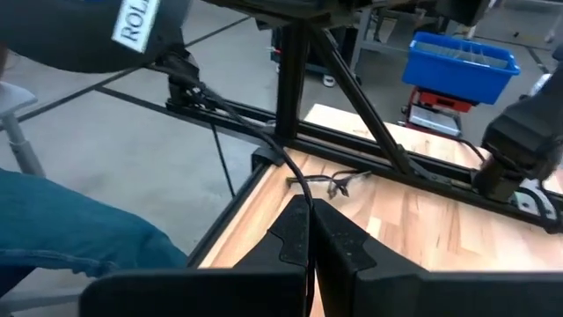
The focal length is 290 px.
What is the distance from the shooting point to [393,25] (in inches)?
104.53

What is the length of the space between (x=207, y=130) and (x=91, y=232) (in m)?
1.31

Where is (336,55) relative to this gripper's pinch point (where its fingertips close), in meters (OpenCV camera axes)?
(0.068, -0.172, 0.305)

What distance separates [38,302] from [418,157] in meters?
1.23

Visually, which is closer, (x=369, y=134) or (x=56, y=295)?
(x=369, y=134)

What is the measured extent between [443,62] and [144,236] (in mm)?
1691

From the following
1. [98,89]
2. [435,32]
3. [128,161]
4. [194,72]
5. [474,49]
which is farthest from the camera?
[435,32]

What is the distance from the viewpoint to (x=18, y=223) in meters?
0.55

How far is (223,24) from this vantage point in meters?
3.37

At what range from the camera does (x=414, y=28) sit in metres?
2.58

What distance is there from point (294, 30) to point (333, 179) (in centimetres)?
22.7

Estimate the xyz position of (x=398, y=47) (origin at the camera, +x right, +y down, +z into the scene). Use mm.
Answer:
(898, -879, 2200)

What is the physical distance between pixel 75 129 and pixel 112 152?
38.3 centimetres

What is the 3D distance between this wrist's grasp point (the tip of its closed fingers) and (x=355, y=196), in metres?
0.37

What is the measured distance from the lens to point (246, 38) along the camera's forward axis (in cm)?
306.9

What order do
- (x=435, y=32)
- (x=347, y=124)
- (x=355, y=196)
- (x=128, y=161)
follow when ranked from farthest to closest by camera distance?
(x=435, y=32) > (x=128, y=161) > (x=347, y=124) > (x=355, y=196)

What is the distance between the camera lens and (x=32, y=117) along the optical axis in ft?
5.95

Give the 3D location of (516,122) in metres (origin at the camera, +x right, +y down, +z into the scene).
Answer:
(0.312, -0.050, 0.376)

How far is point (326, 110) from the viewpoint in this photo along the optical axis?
655 mm

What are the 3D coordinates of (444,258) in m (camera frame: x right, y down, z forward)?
(0.221, 0.134, 0.385)

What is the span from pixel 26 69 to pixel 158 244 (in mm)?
2641

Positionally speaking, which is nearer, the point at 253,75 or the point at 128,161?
the point at 128,161

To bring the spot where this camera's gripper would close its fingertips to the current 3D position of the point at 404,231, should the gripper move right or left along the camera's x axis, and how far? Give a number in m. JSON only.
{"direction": "right", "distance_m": 0.167}

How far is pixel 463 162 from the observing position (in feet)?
1.77

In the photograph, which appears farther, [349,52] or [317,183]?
[349,52]

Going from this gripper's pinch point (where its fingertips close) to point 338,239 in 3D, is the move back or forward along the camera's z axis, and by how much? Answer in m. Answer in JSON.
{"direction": "back", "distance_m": 0.037}

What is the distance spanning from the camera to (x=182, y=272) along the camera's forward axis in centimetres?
3.5
